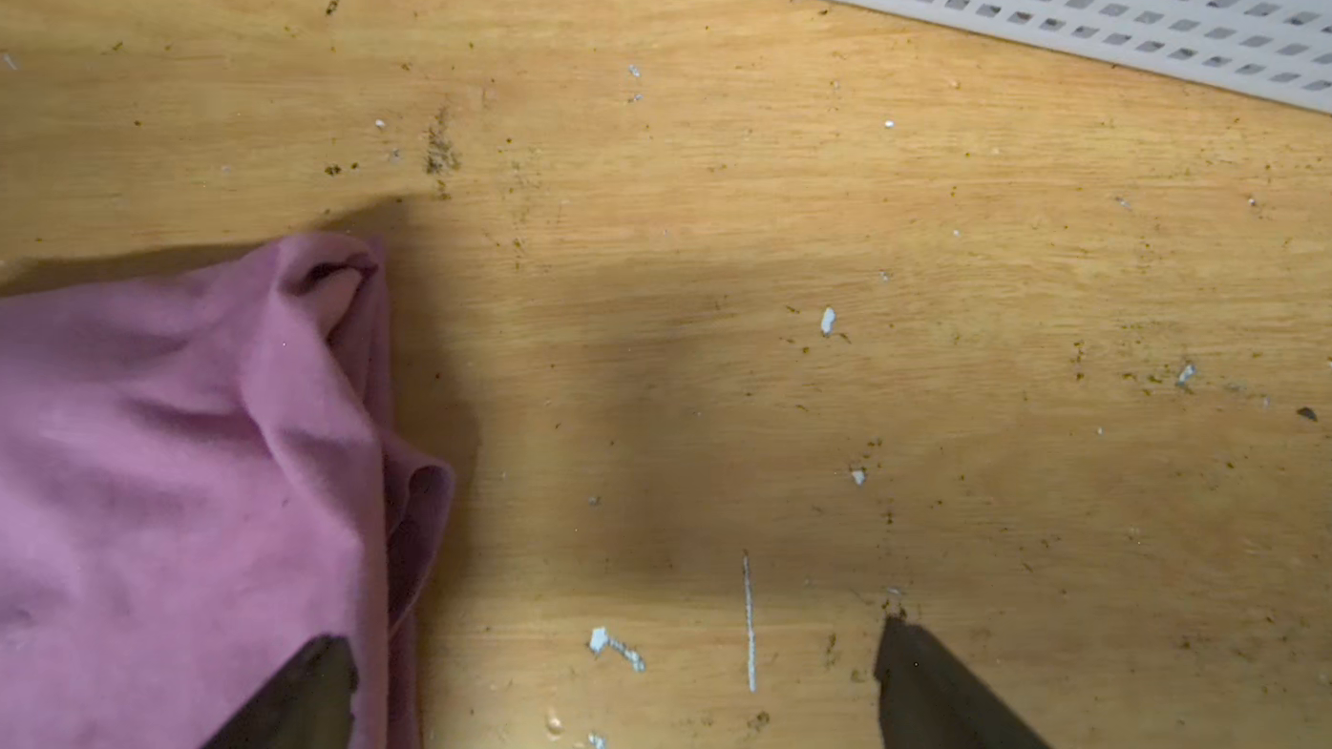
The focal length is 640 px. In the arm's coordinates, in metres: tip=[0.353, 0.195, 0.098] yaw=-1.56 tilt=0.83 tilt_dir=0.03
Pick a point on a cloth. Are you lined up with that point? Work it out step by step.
Cloth: pixel (25, 518)
Spot straight below the gripper: (600, 623)
Error right in the image ≈ -0.147 m
Error up in the image ≈ 0.022 m
Image right, in the arm's axes = (cos(yaw), sin(yaw)) = (cos(-1.56), sin(-1.56)) = (0.011, -1.000)
Image up, in the arm's axes = (-sin(yaw), cos(yaw)) = (1.000, 0.011)
Move = error right × image right + error up × image up = -0.147 × (0.011, -1.000) + 0.022 × (1.000, 0.011) = (0.020, 0.147) m
Target = tip + move = (0.353, 0.195) + (0.020, 0.147) = (0.373, 0.342) m
Distance to move = √(0.020² + 0.147²) = 0.148 m
Lined up (within 0.02 m)? 0.148 ≥ 0.02, so no
